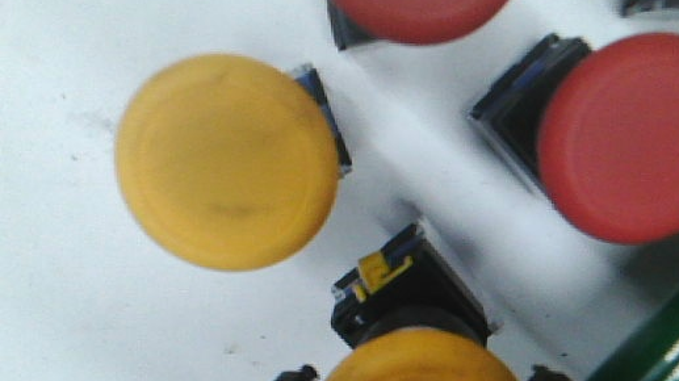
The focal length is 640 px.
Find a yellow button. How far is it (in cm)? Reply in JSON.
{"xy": [229, 159], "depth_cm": 11.3}
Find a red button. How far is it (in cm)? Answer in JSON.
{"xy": [644, 130], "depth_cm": 11.7}
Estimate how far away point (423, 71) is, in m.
0.184
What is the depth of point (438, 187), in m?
0.194
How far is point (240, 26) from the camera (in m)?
0.176
